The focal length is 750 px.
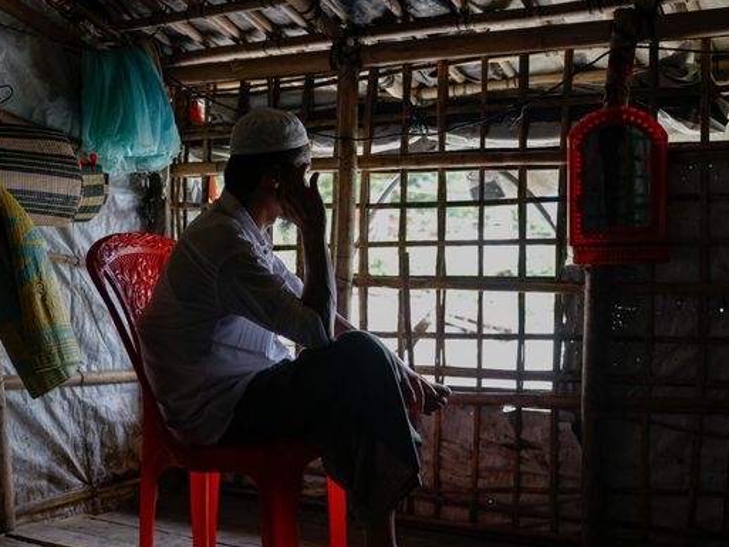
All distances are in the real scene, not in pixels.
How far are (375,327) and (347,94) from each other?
109cm

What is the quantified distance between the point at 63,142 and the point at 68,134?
52cm

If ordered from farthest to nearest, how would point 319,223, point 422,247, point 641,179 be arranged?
point 422,247
point 641,179
point 319,223

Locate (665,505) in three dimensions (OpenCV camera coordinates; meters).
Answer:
(1.21, 0.93, 2.87)

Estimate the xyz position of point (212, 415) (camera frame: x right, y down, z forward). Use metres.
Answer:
(-0.41, 0.38, 2.05)

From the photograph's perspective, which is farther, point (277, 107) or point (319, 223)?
point (277, 107)

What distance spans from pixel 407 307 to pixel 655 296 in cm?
109

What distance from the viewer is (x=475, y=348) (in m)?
3.30

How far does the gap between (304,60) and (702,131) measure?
181cm

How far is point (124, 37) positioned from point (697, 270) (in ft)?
9.35

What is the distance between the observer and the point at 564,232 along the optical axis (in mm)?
3146

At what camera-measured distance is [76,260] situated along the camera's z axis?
3502 mm

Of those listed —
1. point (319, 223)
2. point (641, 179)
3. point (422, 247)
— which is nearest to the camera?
point (319, 223)

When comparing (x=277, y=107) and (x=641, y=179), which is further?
(x=277, y=107)

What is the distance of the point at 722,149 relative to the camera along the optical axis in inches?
111

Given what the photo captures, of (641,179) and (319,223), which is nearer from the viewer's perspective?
(319,223)

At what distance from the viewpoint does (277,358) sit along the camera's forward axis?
7.79ft

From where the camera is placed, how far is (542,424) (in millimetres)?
3135

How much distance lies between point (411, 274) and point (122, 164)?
55.5 inches

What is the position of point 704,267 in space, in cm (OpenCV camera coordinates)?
(133, -2, 282)

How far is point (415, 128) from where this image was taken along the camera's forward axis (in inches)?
141

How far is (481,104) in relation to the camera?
3.42m

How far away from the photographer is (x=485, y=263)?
10.9ft
